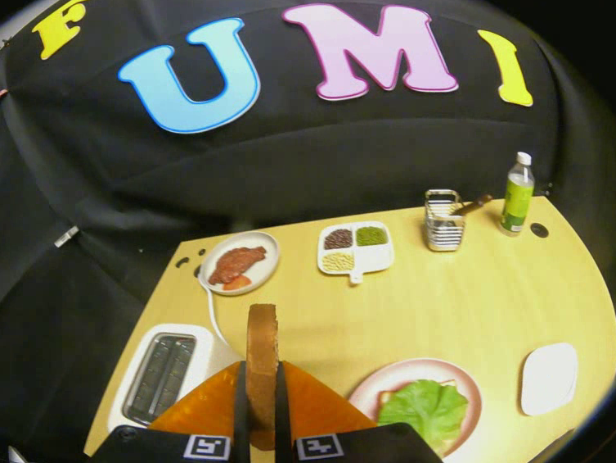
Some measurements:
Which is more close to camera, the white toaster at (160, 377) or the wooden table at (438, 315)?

the white toaster

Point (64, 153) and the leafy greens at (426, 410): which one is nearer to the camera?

the leafy greens at (426, 410)

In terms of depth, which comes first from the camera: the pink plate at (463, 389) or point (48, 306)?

the pink plate at (463, 389)

